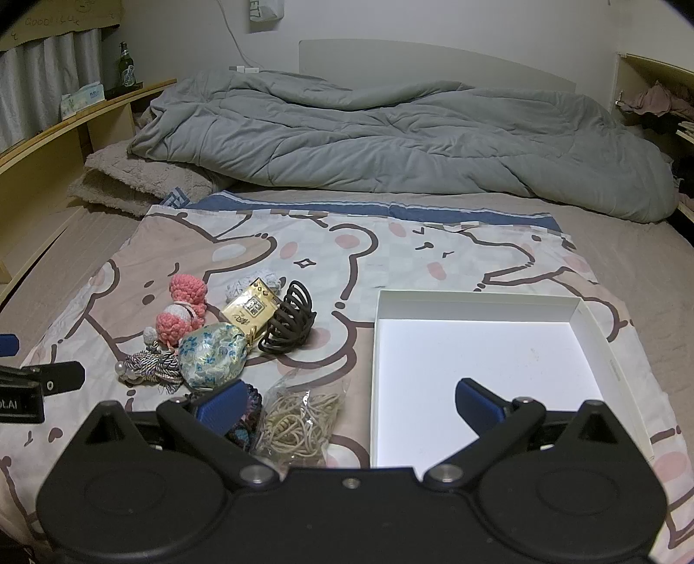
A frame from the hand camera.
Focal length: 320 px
is pixel (337, 462) closer than 20 inches to the camera Yes
How far back from the lens is pixel (314, 50)? A rough figure will do. 38 inches
Find the real distance, not the image one, between pixel (175, 243) and the white box near (477, 308). A rough figure will do. 23 inches
Please verify whether the lens is less than 30 inches from pixel (478, 260). Yes
